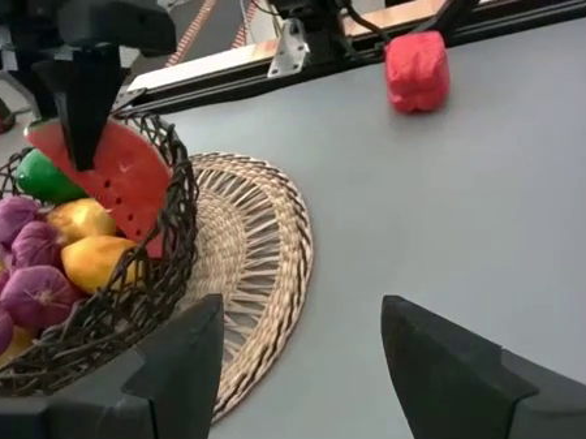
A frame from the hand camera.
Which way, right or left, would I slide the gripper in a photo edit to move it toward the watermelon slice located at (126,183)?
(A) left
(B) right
A
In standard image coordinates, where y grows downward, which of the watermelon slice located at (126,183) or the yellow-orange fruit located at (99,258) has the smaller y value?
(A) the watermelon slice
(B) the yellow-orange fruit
A
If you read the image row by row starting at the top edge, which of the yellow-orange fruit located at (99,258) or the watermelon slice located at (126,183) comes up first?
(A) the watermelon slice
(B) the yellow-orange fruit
A
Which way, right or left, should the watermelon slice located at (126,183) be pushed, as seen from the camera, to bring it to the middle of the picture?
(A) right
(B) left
A
